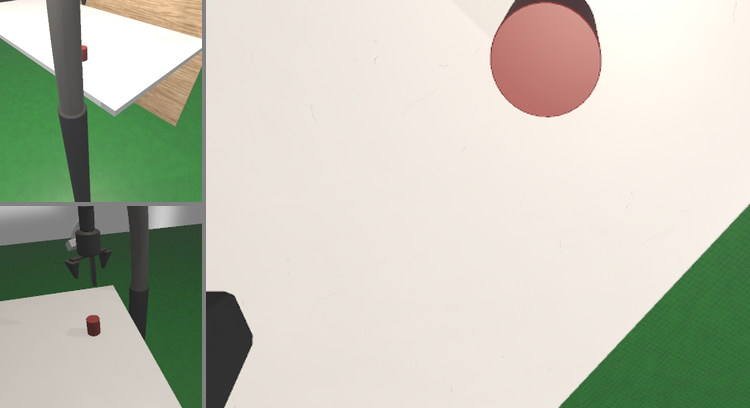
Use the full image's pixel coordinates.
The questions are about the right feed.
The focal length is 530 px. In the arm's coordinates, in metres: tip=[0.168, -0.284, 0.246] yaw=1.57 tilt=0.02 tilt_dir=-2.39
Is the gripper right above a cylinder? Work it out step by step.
Cylinder: at (547, 51)
Where the gripper would land: (568, 59)
Error right in the image ≈ -0.009 m
Error up in the image ≈ 0.003 m
Image right, in the arm's axes = (cos(yaw), sin(yaw)) = (cos(1.57), sin(1.57)) = (0.001, 1.000)
Image up, in the arm's axes = (-sin(yaw), cos(yaw)) = (-1.000, 0.001)
Move = error right × image right + error up × image up = -0.009 × (0.001, 1.000) + 0.003 × (-1.000, 0.001) = (-0.003, -0.009) m
New position = tip + move = (0.168, -0.284) + (-0.003, -0.009) = (0.165, -0.293) m
Length of the move = √((-0.003)² + (-0.009)²) = 0.009 m
Lined up (within 0.02 m)? 0.009 < 0.02, so yes
